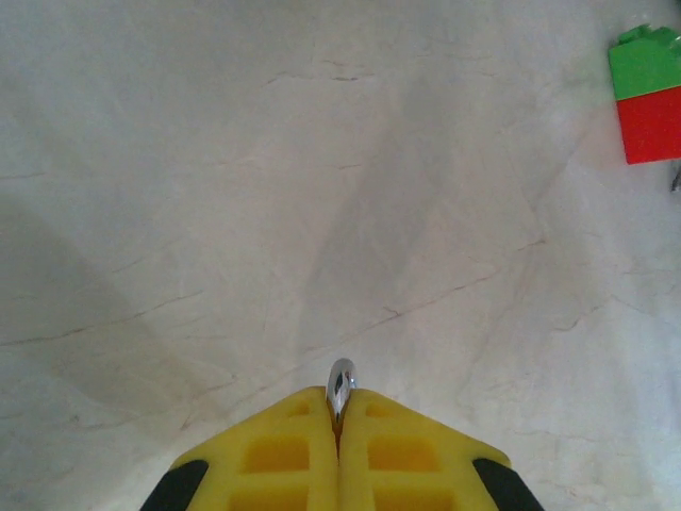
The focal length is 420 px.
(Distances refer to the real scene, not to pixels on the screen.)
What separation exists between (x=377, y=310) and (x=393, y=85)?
7.6 cm

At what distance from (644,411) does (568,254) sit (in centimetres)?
14.6

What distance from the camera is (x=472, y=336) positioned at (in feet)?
0.558

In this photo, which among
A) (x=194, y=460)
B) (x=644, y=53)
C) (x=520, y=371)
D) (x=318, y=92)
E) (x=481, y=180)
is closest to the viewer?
(x=194, y=460)

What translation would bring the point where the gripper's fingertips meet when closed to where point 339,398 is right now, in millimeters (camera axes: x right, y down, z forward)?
(0, -7, -9)

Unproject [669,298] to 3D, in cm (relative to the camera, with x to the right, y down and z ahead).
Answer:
(23.7, 2.9, 29.2)

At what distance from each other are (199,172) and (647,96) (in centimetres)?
24.5

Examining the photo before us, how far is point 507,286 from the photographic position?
0.182m

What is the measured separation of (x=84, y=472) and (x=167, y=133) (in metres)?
0.081

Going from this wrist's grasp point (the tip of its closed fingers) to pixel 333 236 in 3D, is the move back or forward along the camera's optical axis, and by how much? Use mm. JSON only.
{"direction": "forward", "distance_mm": 37}

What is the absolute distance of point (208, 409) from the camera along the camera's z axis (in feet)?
0.358

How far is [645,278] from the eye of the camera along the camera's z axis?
267mm

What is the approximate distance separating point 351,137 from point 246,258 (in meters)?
0.052

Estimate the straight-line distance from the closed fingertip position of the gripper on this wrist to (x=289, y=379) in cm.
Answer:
3.3

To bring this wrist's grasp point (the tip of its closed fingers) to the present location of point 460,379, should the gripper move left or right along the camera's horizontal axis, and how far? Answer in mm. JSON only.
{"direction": "right", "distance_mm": 49}

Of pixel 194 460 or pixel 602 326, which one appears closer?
pixel 194 460

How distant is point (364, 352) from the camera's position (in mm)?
138

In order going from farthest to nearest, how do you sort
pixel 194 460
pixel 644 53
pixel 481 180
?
pixel 644 53, pixel 481 180, pixel 194 460

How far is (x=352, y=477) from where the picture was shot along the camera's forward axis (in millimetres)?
59

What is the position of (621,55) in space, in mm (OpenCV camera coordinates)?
(156, -109, 224)

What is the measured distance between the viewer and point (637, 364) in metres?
0.264

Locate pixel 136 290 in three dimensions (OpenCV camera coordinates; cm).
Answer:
(-4.7, 0.8, 9.9)

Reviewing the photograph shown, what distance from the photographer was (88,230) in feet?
0.303

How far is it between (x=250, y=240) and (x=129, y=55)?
0.171ft

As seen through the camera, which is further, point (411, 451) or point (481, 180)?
point (481, 180)

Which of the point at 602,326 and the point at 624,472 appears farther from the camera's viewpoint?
the point at 624,472

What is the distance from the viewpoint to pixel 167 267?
0.102m
